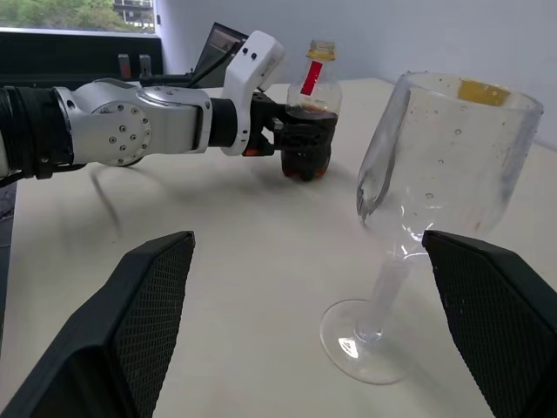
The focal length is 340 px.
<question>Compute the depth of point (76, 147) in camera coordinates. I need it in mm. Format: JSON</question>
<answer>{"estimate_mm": 269}</answer>
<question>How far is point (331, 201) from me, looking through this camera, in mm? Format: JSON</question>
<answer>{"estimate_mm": 423}</answer>
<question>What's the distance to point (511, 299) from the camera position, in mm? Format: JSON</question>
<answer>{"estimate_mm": 67}</answer>
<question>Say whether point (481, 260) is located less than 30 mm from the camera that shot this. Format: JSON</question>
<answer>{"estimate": false}</answer>
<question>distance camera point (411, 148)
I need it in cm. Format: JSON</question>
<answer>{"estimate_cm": 15.2}</answer>
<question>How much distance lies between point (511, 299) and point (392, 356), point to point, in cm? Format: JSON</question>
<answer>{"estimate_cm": 21.1}</answer>
